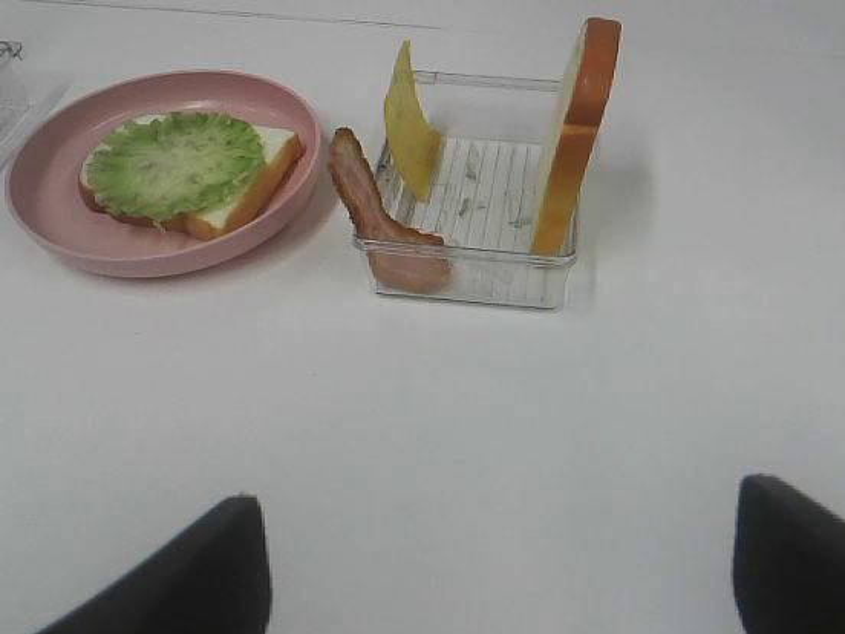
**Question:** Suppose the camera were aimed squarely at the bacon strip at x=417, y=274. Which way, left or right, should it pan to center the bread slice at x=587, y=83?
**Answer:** right

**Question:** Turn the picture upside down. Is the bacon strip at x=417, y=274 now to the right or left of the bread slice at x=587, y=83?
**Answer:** right

